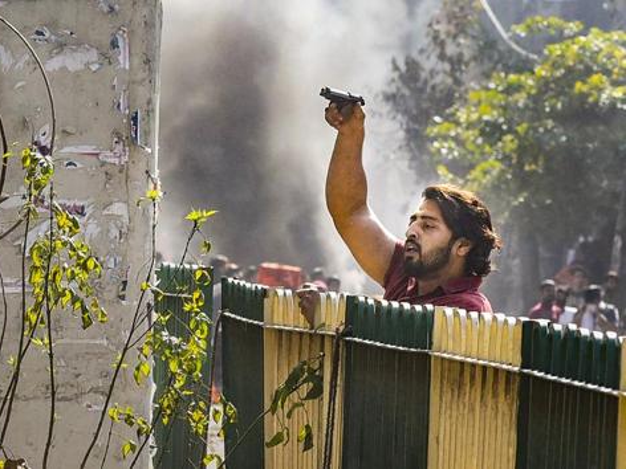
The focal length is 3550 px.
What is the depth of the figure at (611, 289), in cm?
3831.2
